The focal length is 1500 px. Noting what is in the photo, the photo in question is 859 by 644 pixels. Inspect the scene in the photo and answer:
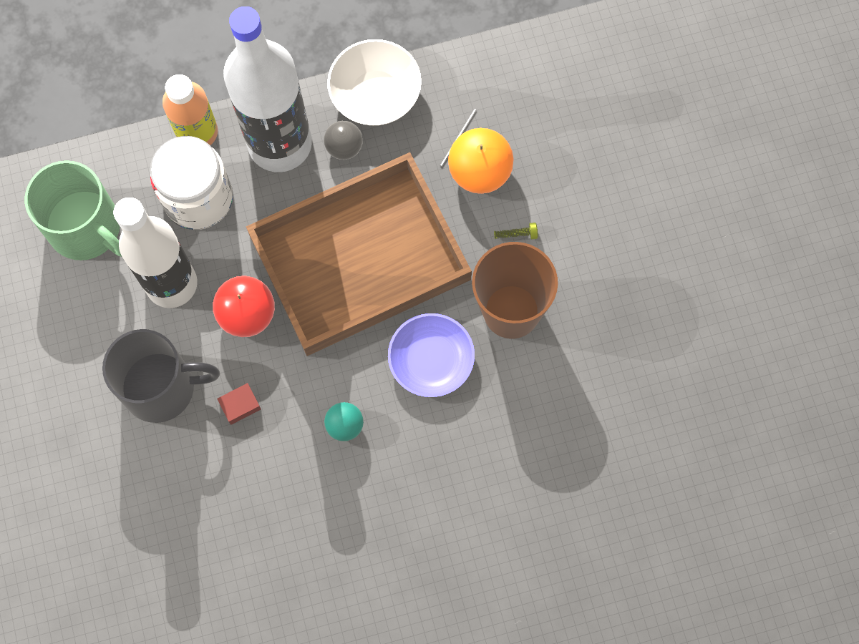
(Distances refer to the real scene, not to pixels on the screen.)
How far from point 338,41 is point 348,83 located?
41.23 inches

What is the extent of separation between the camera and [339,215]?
1736 mm

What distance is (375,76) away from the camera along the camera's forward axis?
1784 mm

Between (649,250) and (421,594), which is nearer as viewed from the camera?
(421,594)

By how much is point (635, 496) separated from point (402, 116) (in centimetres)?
51.0

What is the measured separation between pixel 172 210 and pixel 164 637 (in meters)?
0.469

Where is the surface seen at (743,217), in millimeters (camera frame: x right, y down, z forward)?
(361, -121, 1729)

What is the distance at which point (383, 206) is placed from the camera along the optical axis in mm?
1738

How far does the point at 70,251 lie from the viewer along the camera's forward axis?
1.701 meters

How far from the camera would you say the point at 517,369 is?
1683 mm

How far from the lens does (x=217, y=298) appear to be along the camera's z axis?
1.658 m

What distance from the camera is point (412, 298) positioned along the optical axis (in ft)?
5.502

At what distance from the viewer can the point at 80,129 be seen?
108.48 inches

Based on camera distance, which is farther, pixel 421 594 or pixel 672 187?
pixel 672 187

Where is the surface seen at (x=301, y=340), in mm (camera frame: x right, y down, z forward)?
(-142, 21, 1664)

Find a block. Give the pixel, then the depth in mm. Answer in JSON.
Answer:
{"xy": [239, 403], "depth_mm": 1660}

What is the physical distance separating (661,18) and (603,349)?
16.55 inches

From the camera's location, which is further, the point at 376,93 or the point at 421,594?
the point at 376,93

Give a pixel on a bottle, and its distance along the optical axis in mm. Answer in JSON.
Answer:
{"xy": [154, 255], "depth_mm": 1566}
